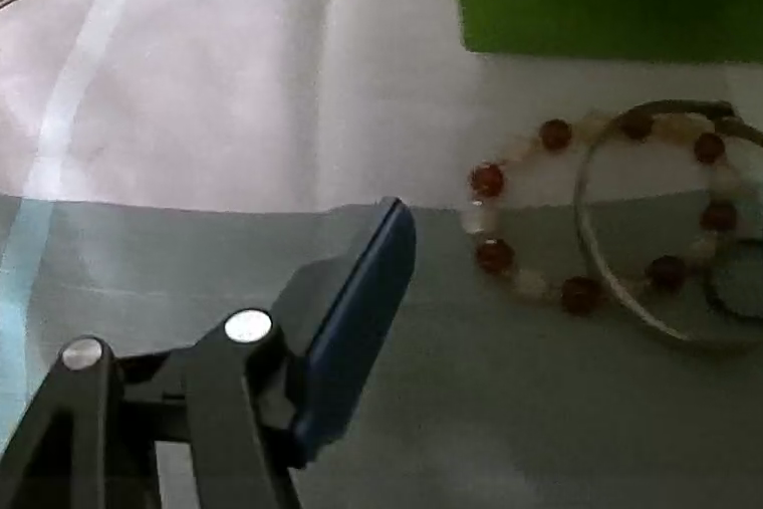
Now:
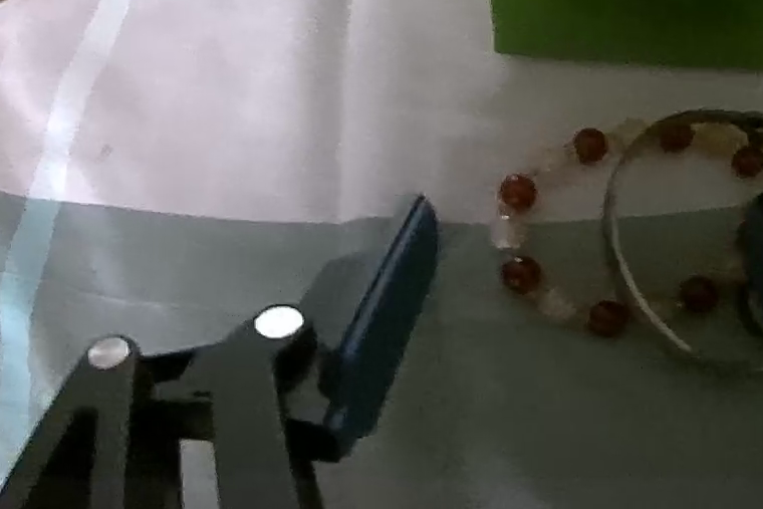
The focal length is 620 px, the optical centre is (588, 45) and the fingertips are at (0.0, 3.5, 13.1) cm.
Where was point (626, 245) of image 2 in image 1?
[597, 229]
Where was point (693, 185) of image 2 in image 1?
[658, 170]
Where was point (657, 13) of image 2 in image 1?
[618, 9]
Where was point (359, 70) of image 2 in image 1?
[340, 69]
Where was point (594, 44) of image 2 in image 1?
[562, 40]
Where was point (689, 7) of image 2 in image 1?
[654, 4]
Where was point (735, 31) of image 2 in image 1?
[699, 26]
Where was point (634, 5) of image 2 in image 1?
[600, 3]
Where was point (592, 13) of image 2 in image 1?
[560, 11]
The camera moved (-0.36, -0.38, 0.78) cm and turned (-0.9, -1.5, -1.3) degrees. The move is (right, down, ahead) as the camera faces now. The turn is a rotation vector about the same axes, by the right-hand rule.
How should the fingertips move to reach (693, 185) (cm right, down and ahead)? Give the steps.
Match in image 1: (658, 170)
Lens distortion: small
Without the rotation = (658, 170) rotated by (0.9, 1.5, 1.3) degrees = (672, 162)
Shift in y = 162 - 185 = -23 px
Pixels from centre = 162 - 45 = 117 px
Depth = (focal length * move down - pixels from centre * move ahead) / shift = (620 * (-0.38) - 117 * 0.78) / (-23) = (-235.6 - 91.26) / (-23) = -326.86 / (-23) = 14.2 cm
Right of the camera = (x - centre x) * depth / focal length = (693 - 588) * 14.2 / 620 = 2.4 cm
Down from the camera = (y - centre y) * depth / focal length = (185 - 45) * 14.2 / 620 = 3.2 cm
Offset = (right, down, depth) - fingertips = (2.4, 3.2, 14.2) - (0.0, 3.5, 13.1) = (2.4, -0.3, 1.1) cm
Between the fingers? maybe
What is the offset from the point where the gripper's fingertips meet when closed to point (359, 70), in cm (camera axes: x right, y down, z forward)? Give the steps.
Match in image 1: (340, 69)
Lens distortion: small
Without the rotation = (340, 69) rotated by (0.9, 1.5, 1.3) degrees = (358, 54)
Shift in y = 54 - 70 = -16 px
Pixels from centre = 54 - 45 = 9 px
Depth = (focal length * move down - pixels from centre * move ahead) / shift = (620 * (-0.38) - 9 * 0.78) / (-16) = (-235.6 - 7.02) / (-16) = -242.62 / (-16) = 15.2 cm
Right of the camera: about -5.9 cm
Down from the camera: about 0.6 cm
Offset = (right, down, depth) - fingertips = (-5.9, 0.6, 15.2) - (0.0, 3.5, 13.1) = (-5.9, -2.9, 2.1) cm
Between the fingers? no
